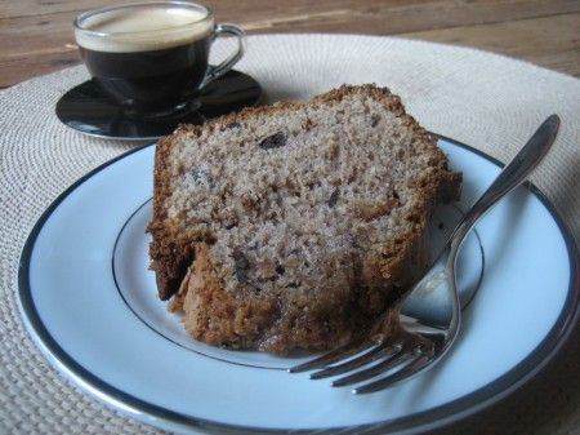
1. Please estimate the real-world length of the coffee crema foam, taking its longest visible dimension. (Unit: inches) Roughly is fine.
Looks like 3 in.
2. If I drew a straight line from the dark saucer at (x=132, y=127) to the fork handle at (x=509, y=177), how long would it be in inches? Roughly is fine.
7 in
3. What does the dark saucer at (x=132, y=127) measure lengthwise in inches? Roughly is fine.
Approximately 4 in.
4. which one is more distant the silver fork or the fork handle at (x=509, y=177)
It would be the fork handle.
